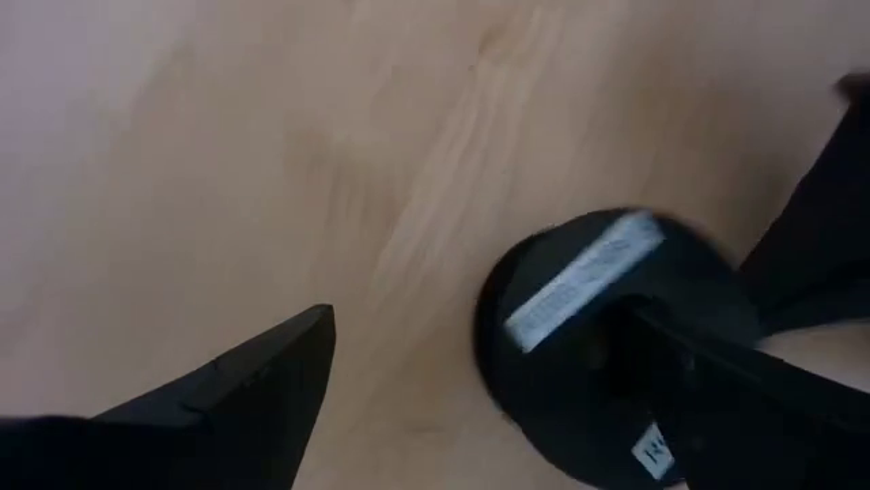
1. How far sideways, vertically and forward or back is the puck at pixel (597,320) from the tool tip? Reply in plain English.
It's 3 cm right, 0 cm up and 0 cm back.
